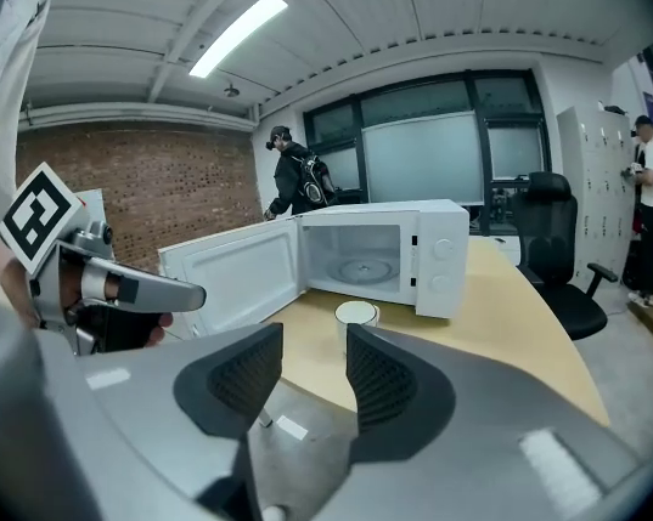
Of the surface at [162, 210] and the cup located at [355, 312], the one farther from the camera is the surface at [162, 210].
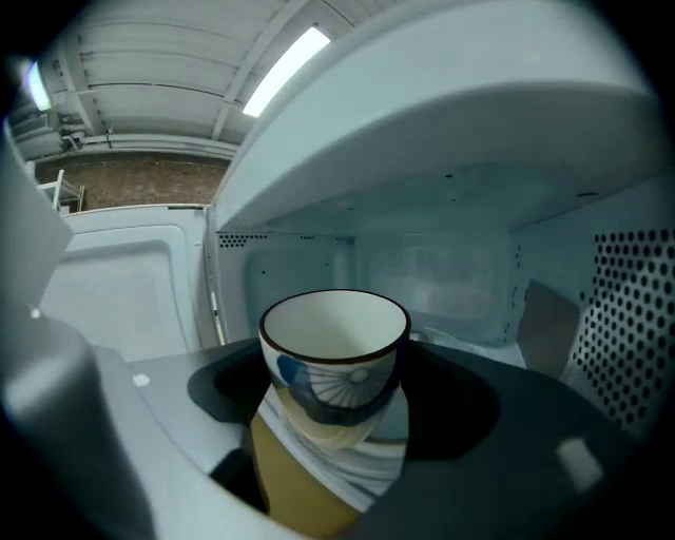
Of the surface at [193, 282] and the surface at [248, 347], the one farther from the camera is the surface at [193, 282].
